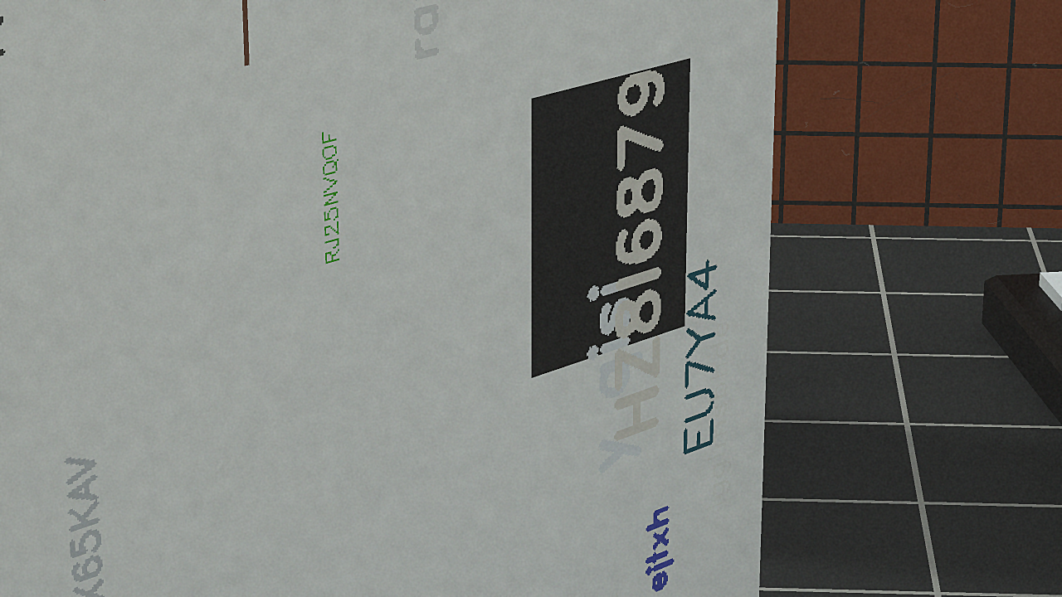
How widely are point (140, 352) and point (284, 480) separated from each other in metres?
0.027

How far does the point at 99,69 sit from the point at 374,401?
5.8 cm

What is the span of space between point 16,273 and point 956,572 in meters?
0.267

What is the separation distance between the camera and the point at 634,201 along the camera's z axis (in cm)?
33.9

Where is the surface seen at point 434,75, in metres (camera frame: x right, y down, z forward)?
(-0.011, -0.025, 0.312)

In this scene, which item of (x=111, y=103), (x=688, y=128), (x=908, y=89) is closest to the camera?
(x=111, y=103)

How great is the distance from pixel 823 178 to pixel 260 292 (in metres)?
0.673

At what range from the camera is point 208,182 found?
0.294 meters

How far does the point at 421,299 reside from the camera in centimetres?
32.0

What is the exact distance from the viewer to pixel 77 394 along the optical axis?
0.951 feet

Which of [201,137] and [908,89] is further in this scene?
[908,89]

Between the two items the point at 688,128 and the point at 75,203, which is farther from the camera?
the point at 688,128

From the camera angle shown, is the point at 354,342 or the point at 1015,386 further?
the point at 1015,386

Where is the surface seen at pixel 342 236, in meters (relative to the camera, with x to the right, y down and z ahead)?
(-0.021, -0.007, 0.309)

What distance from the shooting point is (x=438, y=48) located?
311 millimetres

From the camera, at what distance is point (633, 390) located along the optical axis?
0.348 m

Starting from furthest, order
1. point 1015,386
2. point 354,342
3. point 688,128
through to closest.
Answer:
point 1015,386, point 688,128, point 354,342

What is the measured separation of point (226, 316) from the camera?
301 millimetres

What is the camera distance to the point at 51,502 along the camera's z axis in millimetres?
291

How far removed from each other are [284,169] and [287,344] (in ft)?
0.066

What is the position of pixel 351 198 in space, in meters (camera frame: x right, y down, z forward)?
(-0.020, -0.011, 0.308)

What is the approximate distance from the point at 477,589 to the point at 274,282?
55 mm

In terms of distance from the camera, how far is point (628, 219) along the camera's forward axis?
1.114 feet
